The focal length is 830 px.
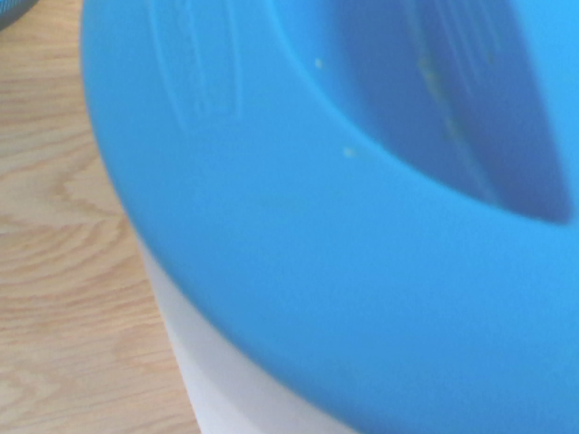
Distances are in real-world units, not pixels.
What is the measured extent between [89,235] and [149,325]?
0.047 metres

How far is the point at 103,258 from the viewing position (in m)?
0.335

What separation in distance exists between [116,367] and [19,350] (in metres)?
0.038

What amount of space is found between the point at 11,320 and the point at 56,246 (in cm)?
3.4

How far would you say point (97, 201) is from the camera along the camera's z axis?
1.133ft

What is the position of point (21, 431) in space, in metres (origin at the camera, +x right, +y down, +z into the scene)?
(-0.097, 0.078, 0.304)

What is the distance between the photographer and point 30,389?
311 mm

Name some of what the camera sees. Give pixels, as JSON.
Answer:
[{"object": "blue lid", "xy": [361, 190]}]

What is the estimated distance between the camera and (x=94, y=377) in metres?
0.314

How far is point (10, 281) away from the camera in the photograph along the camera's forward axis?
32.8cm

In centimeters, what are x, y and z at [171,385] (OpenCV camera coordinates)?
(-4.4, 6.3, 31.5)

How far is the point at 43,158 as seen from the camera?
13.87 inches

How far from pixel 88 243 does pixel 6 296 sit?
0.037 meters

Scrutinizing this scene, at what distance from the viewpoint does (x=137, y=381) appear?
315mm

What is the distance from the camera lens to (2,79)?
36.7 cm
